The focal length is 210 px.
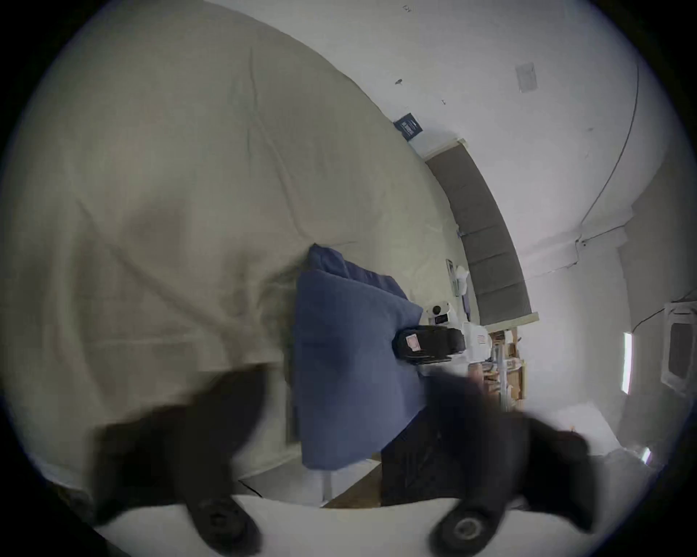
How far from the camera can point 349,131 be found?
1.197ft

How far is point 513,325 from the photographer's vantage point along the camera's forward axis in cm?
79.6

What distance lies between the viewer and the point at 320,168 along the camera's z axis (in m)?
0.25

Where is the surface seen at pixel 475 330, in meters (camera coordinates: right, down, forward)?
(0.195, 0.079, 0.272)

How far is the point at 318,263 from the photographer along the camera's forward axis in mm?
196

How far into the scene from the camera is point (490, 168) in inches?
53.00

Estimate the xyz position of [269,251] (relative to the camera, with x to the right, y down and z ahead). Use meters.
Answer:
(-0.066, -0.023, 0.161)

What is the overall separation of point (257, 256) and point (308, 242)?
0.06 m

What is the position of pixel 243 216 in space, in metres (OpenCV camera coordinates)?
(-0.085, -0.051, 0.149)

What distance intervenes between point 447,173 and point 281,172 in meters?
1.25

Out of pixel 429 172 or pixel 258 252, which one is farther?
pixel 429 172

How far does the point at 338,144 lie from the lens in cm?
30.6

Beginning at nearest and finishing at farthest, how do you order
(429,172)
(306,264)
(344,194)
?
(306,264), (344,194), (429,172)

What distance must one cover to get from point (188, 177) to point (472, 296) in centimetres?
104.9

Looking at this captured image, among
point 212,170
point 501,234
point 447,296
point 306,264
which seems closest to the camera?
point 212,170

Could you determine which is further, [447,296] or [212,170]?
[447,296]

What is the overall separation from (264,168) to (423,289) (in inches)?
14.83

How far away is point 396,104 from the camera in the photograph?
0.86m

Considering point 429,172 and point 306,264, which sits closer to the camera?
point 306,264

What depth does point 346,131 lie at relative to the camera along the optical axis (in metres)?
0.35

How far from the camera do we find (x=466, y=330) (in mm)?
265

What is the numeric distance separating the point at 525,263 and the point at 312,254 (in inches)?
191.42

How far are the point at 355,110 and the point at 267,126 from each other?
43.4 cm
